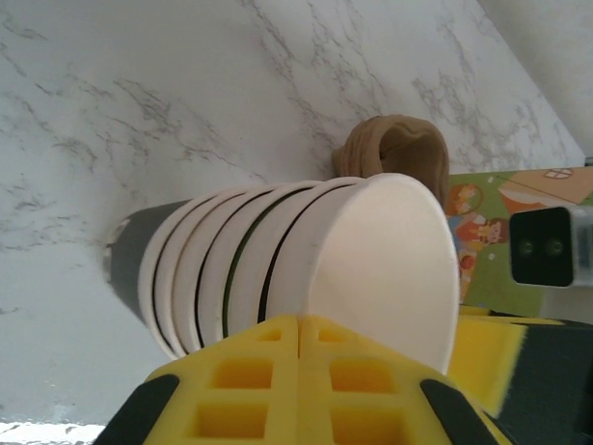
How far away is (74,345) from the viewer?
9.35 inches

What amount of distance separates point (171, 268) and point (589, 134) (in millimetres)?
862

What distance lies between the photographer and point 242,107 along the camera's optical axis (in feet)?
0.98

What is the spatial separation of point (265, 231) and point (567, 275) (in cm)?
16.2

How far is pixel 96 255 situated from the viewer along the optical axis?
242 mm

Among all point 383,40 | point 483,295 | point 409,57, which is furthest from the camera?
point 409,57

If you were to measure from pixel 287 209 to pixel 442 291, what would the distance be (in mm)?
73

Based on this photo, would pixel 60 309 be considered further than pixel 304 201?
Yes

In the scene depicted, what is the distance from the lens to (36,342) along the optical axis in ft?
0.74

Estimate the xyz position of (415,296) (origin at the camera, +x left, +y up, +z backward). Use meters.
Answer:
(-0.048, -0.030, -0.153)

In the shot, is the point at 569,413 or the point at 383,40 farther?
the point at 383,40

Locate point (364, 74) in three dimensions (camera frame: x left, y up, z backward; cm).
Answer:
(-6.9, 14.8, -37.6)

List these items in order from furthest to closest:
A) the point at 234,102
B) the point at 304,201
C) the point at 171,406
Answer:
the point at 234,102, the point at 304,201, the point at 171,406

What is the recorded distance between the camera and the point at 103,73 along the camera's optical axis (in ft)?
0.78

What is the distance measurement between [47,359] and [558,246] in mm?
298

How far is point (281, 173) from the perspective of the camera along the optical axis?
32.3cm

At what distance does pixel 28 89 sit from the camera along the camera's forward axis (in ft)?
0.71

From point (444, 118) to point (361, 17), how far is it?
0.553 feet

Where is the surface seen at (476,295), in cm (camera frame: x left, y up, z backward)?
(-17.5, -7.1, -36.5)

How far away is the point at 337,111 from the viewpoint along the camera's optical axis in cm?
35.7

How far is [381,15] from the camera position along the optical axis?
1.262ft

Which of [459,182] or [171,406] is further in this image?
[459,182]
